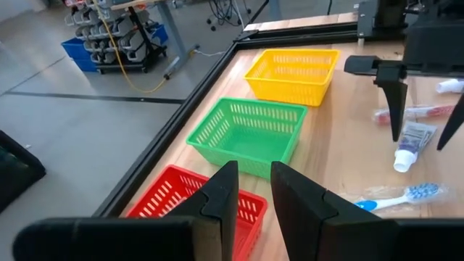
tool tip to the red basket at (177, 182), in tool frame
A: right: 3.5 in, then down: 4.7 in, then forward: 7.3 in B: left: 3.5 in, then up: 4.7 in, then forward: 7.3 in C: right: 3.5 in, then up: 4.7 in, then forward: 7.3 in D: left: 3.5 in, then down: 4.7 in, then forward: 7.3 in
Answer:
D
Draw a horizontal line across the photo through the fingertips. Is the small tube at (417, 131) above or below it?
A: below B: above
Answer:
B
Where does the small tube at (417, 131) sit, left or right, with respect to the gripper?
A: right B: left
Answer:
A
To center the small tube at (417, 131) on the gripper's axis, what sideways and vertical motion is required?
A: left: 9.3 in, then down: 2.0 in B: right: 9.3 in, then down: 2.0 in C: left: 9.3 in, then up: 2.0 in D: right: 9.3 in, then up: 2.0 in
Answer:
B
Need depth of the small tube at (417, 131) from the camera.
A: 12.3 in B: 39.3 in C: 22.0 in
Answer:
A
